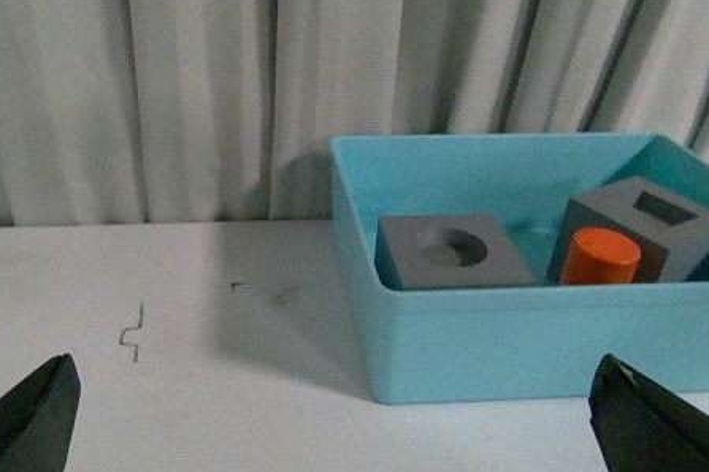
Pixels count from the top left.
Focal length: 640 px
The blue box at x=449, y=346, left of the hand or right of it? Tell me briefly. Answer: Hmm, right.
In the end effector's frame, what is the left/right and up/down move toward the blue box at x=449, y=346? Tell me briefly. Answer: Move 10.8 centimetres right and 19.4 centimetres down.
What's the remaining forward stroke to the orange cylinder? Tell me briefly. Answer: 29.9 centimetres ahead.
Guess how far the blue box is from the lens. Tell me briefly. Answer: Close to 39.9 centimetres.
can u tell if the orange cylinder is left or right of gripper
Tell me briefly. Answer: For the orange cylinder, it's right.
